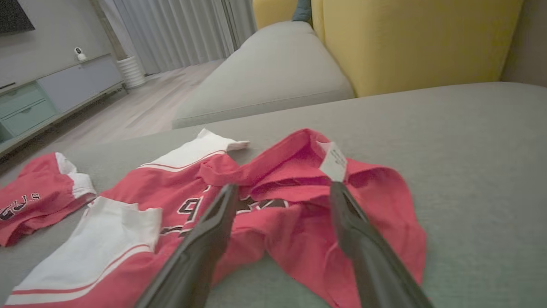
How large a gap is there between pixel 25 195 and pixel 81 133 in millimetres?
2116

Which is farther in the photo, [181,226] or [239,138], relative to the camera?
[239,138]

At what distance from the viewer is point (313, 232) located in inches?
7.08

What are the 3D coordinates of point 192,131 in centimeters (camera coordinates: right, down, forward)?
(-15.9, -4.3, 45.6)

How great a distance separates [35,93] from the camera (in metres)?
1.897

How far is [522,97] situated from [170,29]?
4153mm

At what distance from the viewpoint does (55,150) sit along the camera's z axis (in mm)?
1788

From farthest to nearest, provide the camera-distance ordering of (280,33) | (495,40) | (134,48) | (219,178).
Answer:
(134,48) > (280,33) > (495,40) > (219,178)

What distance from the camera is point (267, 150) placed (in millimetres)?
232

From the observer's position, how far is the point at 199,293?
0.066m

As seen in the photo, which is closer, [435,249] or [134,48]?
[435,249]

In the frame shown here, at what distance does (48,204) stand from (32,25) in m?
3.055

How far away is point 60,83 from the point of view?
2101mm

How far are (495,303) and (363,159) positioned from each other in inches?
6.40

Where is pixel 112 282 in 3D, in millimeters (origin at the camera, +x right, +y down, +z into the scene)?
(-127, 101, 171)

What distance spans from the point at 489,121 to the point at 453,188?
151mm

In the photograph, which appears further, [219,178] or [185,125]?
[185,125]

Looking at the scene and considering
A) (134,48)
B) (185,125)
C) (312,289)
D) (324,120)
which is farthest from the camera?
(134,48)

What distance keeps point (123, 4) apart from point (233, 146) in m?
4.291

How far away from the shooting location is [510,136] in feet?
0.804

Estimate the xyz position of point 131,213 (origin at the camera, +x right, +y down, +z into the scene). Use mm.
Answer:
(-142, 59, 226)

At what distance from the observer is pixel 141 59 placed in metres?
3.798

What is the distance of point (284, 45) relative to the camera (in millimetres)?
1177
